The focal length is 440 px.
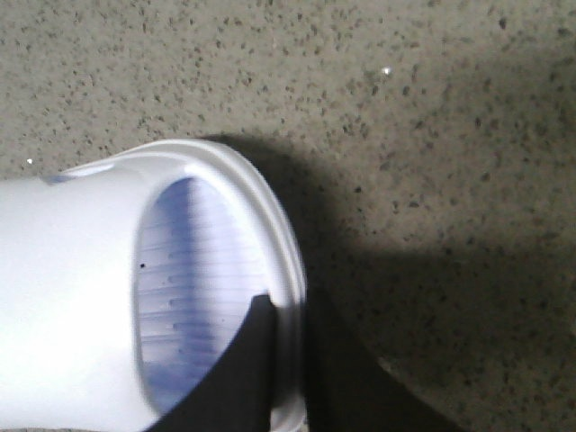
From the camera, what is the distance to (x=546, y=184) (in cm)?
12.7

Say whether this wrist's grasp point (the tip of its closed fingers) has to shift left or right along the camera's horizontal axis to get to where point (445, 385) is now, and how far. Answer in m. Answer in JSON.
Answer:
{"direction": "right", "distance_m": 0.046}

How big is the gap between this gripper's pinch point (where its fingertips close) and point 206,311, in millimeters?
42

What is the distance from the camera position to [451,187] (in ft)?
0.454

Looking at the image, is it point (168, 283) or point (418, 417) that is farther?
point (168, 283)

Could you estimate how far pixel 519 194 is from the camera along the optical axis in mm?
130

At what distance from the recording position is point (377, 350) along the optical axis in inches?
5.67

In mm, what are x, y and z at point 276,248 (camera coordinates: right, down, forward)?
(-4, 11, 114)

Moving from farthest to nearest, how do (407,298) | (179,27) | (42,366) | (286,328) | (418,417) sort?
(179,27) → (407,298) → (42,366) → (286,328) → (418,417)

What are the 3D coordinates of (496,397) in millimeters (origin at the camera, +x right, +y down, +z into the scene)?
(59, 55, 128)

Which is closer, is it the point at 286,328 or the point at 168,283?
the point at 286,328

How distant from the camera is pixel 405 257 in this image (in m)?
0.143

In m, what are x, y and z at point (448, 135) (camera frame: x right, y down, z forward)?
(0.050, -0.023, 0.140)

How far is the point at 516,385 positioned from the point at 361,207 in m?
0.069

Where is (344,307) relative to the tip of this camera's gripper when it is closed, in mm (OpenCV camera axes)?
(17, 2, 33)

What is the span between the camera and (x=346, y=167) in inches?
6.08

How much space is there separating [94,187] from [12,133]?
14.7 cm

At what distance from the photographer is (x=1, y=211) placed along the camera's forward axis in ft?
0.448

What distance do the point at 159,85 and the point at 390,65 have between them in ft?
0.339

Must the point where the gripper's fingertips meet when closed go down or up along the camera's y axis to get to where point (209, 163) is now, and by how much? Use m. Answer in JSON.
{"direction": "up", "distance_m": 0.045}

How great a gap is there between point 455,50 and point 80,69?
0.177 meters

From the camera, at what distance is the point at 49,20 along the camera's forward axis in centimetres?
23.5

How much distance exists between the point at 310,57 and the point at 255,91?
0.025 metres

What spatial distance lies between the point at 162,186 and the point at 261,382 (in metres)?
0.073

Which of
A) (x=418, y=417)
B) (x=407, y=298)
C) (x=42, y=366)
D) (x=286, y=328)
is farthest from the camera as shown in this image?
(x=407, y=298)

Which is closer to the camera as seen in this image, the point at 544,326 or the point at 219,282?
the point at 544,326

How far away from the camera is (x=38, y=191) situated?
0.455 ft
